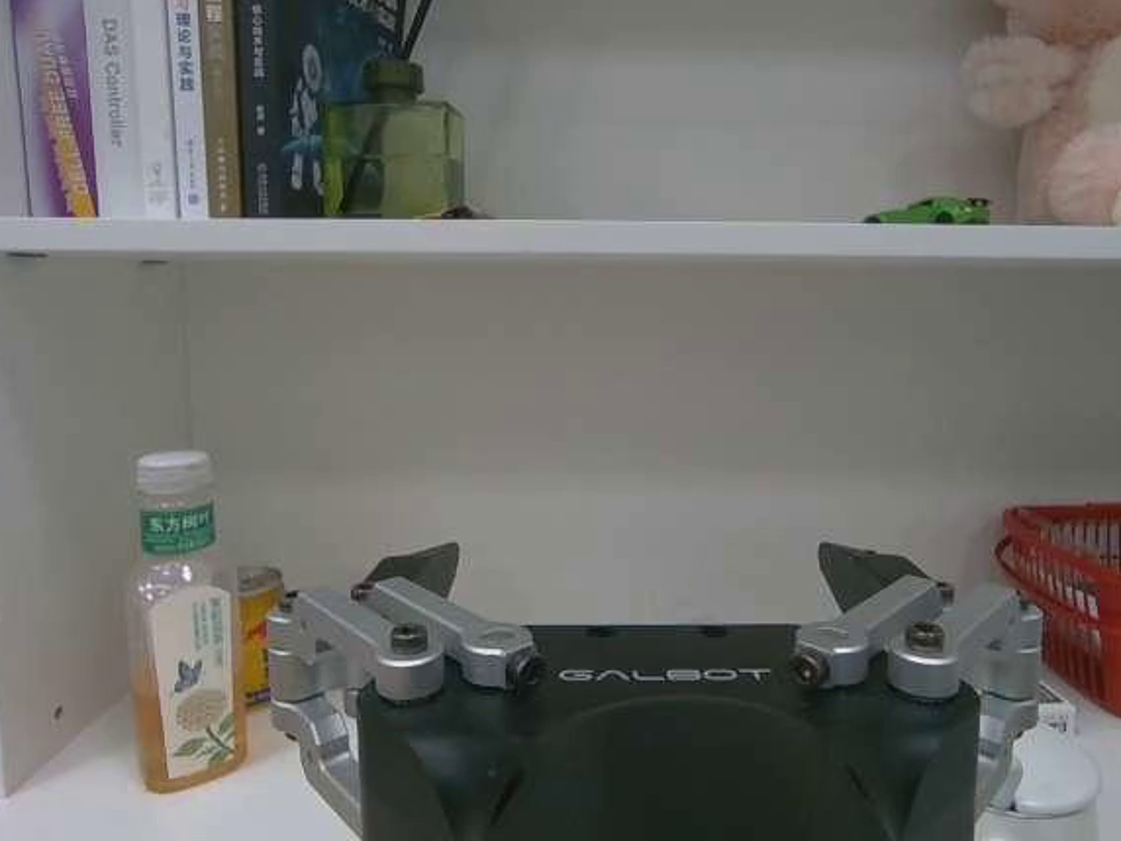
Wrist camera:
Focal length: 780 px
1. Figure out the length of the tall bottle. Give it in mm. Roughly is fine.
209 mm
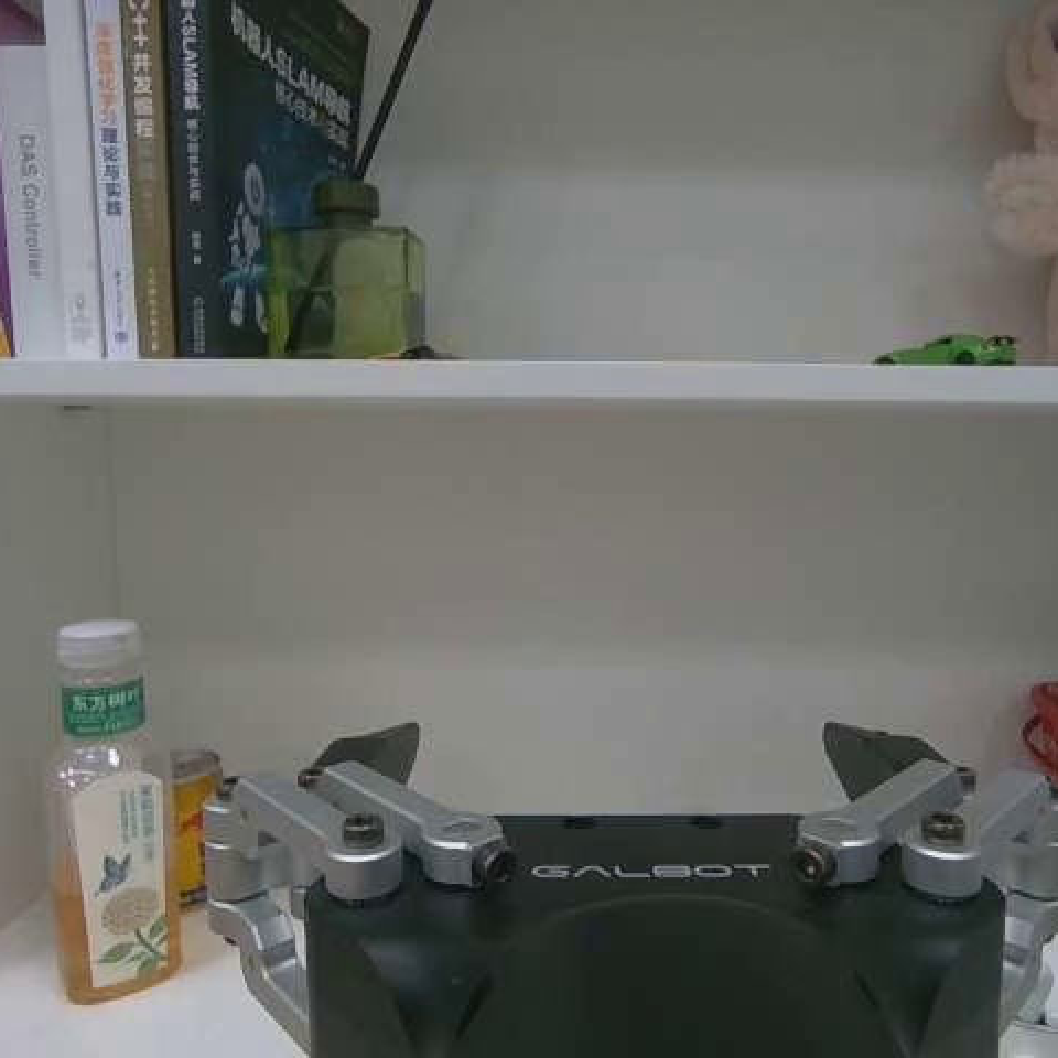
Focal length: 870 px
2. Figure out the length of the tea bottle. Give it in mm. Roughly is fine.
208 mm
